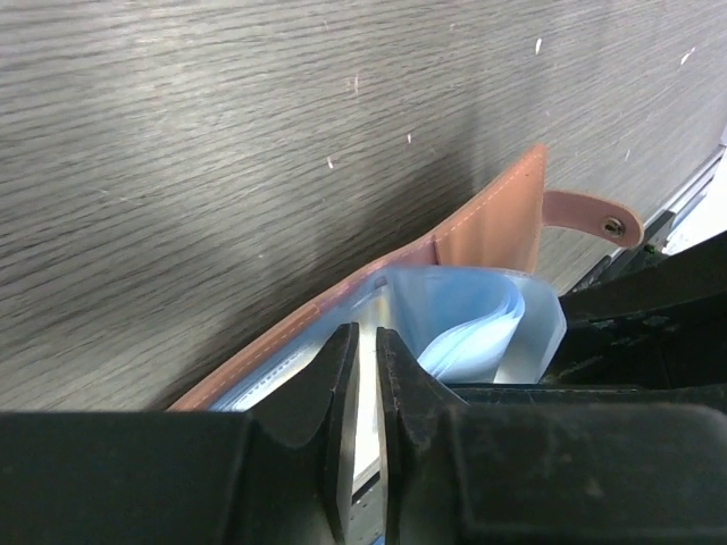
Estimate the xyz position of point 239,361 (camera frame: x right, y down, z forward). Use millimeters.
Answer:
(-34, 25, 137)

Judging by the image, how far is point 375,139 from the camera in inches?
5.94

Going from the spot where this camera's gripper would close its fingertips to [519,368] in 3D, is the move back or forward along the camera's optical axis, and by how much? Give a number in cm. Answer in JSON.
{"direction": "forward", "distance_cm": 1.9}

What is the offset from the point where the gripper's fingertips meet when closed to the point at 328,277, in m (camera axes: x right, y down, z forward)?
(-0.011, -0.017, 0.012)

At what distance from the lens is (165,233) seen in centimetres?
11.3

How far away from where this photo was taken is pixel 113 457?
32 millimetres

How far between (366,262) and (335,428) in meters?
0.090

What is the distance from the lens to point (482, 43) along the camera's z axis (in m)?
0.169

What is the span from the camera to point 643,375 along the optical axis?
7.04 inches

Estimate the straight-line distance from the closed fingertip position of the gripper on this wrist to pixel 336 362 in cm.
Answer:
4.1

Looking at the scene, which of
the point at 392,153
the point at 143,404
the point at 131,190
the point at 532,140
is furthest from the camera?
the point at 532,140

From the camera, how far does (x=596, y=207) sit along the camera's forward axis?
0.636ft

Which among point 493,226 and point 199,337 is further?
point 493,226

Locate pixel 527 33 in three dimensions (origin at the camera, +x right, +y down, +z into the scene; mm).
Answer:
(64, -93, 188)

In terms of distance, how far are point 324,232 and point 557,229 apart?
20.1cm

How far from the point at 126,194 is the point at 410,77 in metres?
0.091

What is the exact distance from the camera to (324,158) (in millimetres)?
139

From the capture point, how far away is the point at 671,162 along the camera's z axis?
454mm

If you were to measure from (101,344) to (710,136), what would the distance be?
2.130 ft

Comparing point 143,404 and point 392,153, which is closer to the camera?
point 143,404

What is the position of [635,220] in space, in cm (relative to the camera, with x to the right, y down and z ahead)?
(10.6, -2.0, 18.9)

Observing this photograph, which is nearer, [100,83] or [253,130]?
[100,83]

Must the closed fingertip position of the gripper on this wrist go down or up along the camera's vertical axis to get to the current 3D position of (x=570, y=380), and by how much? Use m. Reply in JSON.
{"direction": "down", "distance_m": 0.025}

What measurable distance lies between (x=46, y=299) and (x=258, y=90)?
0.064m

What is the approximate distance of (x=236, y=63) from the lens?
0.109 meters

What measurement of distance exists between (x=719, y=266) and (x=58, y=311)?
0.188 m

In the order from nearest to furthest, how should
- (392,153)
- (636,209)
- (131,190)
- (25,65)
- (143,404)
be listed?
(25,65)
(131,190)
(143,404)
(392,153)
(636,209)
